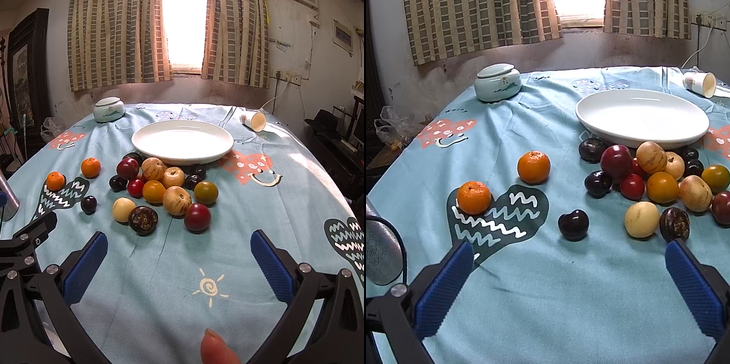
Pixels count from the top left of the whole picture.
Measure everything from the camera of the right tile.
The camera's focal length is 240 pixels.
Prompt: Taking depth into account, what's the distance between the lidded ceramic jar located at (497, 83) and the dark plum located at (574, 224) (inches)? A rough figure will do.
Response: 19 in

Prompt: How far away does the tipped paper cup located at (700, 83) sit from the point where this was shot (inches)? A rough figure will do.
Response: 21 in

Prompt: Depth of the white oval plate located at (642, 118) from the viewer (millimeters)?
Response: 449 mm

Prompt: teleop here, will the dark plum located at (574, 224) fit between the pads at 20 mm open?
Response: no

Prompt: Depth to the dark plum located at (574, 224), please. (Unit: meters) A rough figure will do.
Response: 0.24 m

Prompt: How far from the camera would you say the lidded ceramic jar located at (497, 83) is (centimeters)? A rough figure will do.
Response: 58 cm

